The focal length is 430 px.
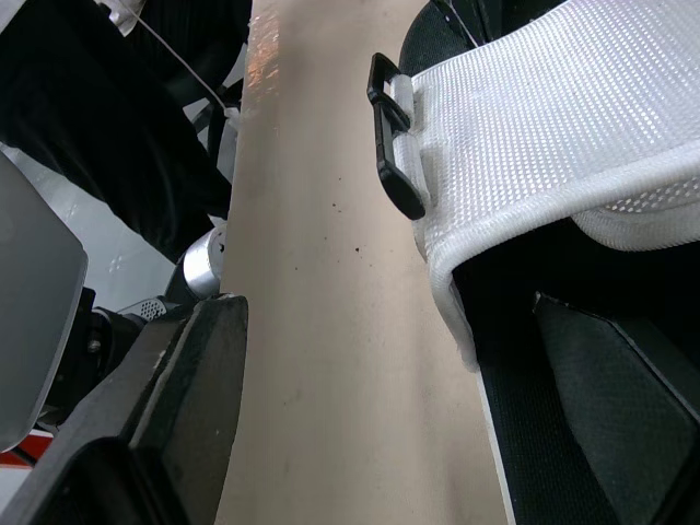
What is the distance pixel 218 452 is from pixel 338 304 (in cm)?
8.1

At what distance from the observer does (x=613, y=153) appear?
0.076 meters

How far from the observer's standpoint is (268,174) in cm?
19.9

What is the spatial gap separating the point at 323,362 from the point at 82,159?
777 mm

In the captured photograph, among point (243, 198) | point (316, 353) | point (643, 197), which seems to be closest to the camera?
point (643, 197)

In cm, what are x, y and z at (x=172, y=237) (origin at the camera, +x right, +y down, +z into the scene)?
(-38.5, -6.6, 91.5)

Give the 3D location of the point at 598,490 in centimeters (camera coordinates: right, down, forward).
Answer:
(4.7, 4.2, 8.0)

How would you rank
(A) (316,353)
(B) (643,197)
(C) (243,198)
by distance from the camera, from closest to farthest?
(B) (643,197), (A) (316,353), (C) (243,198)

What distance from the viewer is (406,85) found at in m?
0.122

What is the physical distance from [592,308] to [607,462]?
0.027m

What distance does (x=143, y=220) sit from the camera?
0.866m

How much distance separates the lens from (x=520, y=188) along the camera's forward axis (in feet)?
0.267

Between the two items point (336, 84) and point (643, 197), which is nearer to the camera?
point (643, 197)

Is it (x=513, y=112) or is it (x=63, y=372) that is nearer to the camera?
(x=513, y=112)

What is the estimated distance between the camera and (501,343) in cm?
9.7

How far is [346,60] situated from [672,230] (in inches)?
7.03

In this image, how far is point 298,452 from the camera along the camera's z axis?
0.132 metres

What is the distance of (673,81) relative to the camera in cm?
8.1

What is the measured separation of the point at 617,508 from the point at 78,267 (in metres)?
0.291

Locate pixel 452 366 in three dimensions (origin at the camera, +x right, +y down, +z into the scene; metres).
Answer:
(0.029, 0.029, 0.123)

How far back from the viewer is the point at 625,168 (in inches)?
2.84

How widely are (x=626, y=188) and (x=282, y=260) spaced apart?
0.124 meters
